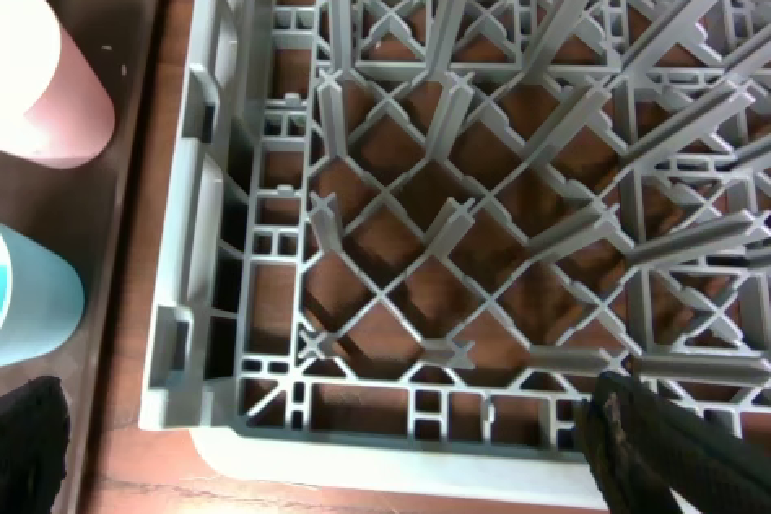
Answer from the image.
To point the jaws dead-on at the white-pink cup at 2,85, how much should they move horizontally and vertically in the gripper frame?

left by 6.2 in, up by 1.1 in

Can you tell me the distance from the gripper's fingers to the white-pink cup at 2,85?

approx. 9.8 in

